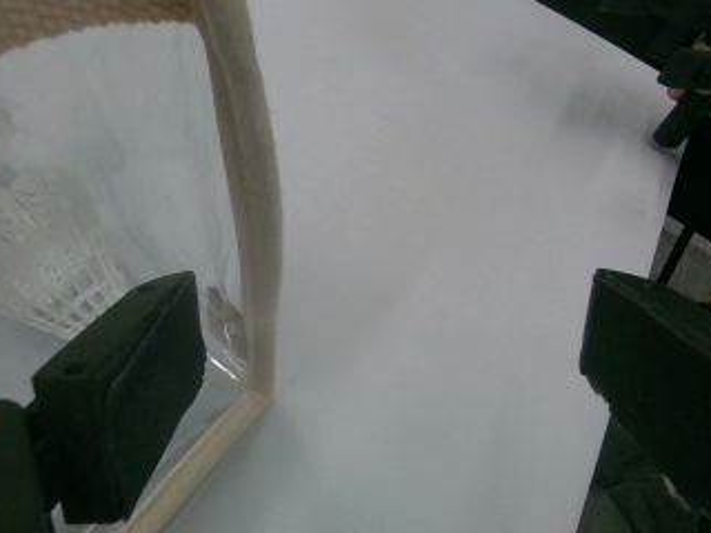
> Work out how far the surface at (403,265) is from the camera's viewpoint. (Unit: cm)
About 26.8 centimetres.
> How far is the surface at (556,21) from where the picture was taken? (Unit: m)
About 0.531 metres.
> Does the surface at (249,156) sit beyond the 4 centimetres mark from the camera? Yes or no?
Yes.
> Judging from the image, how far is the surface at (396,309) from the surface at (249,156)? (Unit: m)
About 0.171 metres.
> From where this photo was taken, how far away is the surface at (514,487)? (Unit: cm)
About 21.6 centimetres.
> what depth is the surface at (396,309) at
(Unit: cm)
About 25.0 centimetres.
